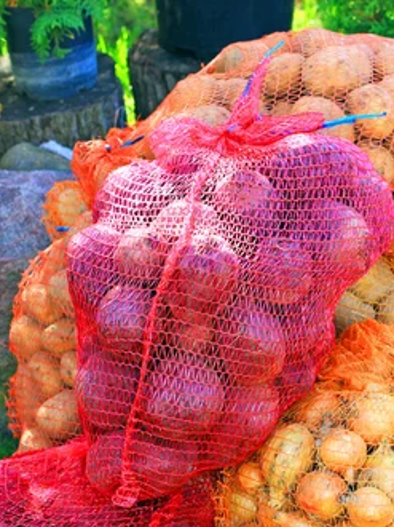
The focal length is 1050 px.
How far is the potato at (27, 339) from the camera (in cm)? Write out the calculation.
Edge pixels: (23, 314), (23, 358)
True size ≈ 12.6 cm
Apparent size = 358 − 314 = 44 px
Distance from the camera = focal length × true size / apparent size = 1050 × 12.6 / 44 = 300.7 cm
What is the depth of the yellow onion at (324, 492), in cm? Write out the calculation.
Edge pixels: (295, 492), (345, 492)
True size ≈ 11.4 cm
Apparent size = 345 − 295 = 50 px
Distance from the camera = focal length × true size / apparent size = 1050 × 11.4 / 50 = 239.4 cm
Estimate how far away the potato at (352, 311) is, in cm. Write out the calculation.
Edge pixels: (334, 322), (373, 307)
True size ≈ 11.3 cm
Apparent size = √((373 − 334)² + (322 − 307)²) = 42 px
Distance from the camera = focal length × true size / apparent size = 1050 × 11.3 / 42 = 282.5 cm
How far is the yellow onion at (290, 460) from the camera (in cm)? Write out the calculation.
Edge pixels: (285, 423), (285, 495)
True size ≈ 16.7 cm
Apparent size = 495 − 423 = 72 px
Distance from the camera = focal length × true size / apparent size = 1050 × 16.7 / 72 = 243.5 cm
